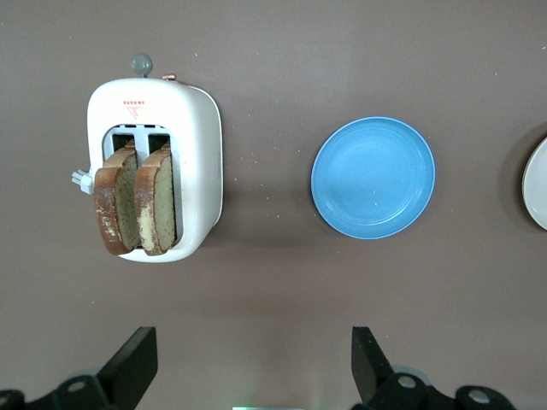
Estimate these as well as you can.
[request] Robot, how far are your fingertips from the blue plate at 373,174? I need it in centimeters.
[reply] 43.5 cm
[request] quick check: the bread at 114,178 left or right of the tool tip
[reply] left
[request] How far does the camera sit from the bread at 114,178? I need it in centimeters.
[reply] 33.0 cm
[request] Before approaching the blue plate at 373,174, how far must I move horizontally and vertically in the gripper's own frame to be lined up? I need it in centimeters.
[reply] right by 16.9 cm / up by 8.4 cm
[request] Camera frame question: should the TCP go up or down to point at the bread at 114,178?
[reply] up
